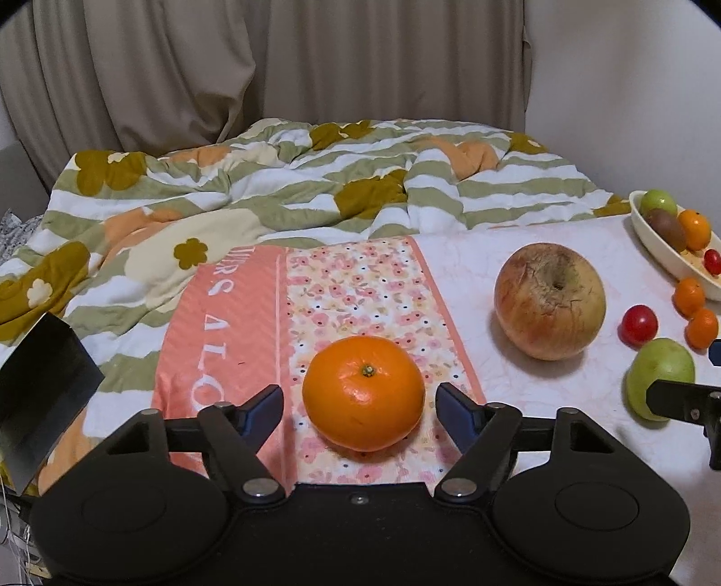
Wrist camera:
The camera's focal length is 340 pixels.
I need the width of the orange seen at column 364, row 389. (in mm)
55 millimetres.
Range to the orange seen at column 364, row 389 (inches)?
5.7 inches.
